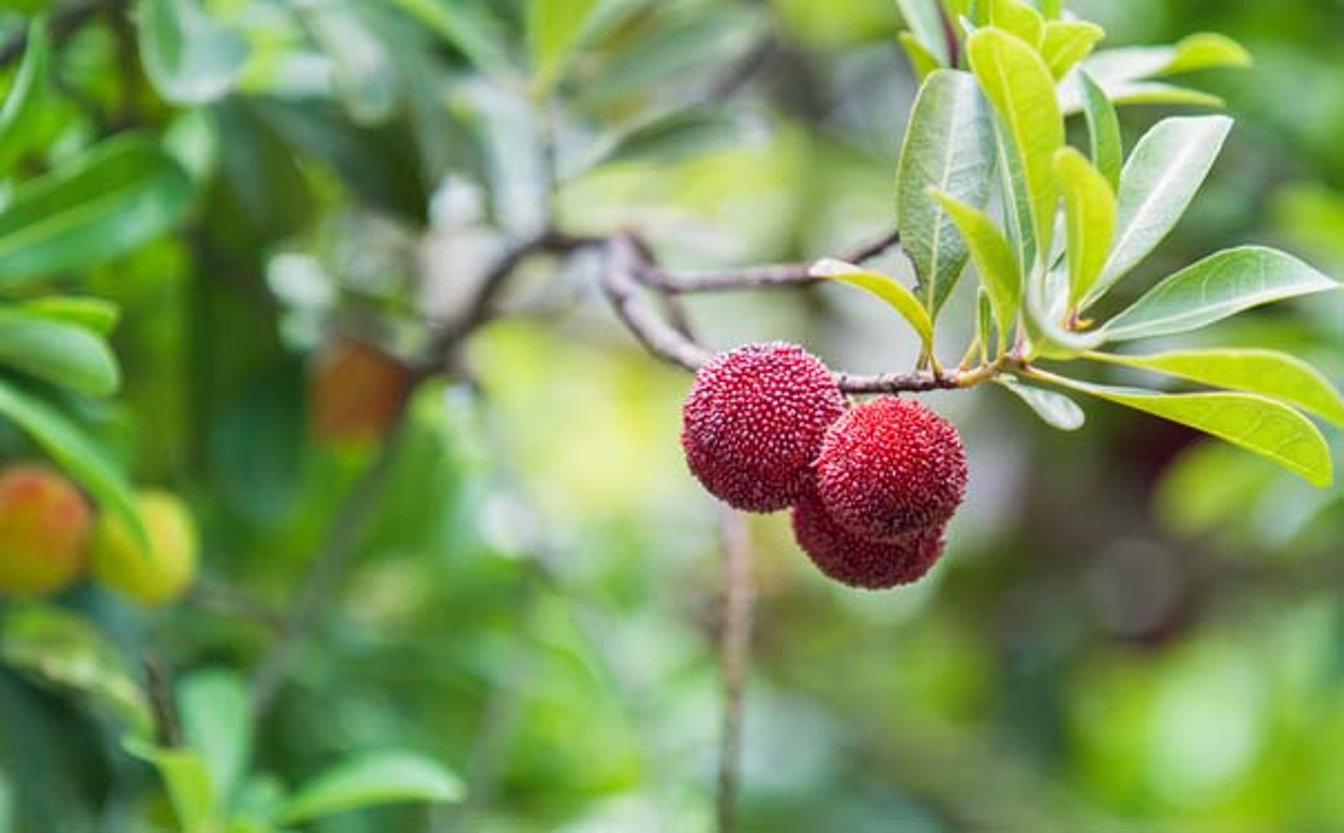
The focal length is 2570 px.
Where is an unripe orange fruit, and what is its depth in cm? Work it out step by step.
Position in the image: (154, 558)
Opposite edges: (114, 589), (185, 505)
Span in pixels = √((185 − 114)² + (589 − 505)²) = 110 px
Physical span ≈ 2.3 cm
Depth = focal length × physical span ÷ span in pixels = 2570 × 2.3 ÷ 110 = 53.7 cm
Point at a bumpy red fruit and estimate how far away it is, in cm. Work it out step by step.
Position in the image: (758, 425)
Opposite edges: (725, 500), (796, 345)
Span in pixels = √((796 − 725)² + (500 − 345)²) = 170 px
Physical span ≈ 2.6 cm
Depth = focal length × physical span ÷ span in pixels = 2570 × 2.6 ÷ 170 = 39.3 cm
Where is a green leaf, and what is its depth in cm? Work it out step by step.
Position in the image: (1229, 423)
Opposite edges: (1027, 374), (1329, 452)
Span in pixels = √((1329 − 1027)² + (452 − 374)²) = 312 px
Physical span ≈ 4.6 cm
Depth = focal length × physical span ÷ span in pixels = 2570 × 4.6 ÷ 312 = 37.9 cm
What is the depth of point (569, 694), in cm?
71.0
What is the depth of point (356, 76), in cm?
53.3
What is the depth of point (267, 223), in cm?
57.9
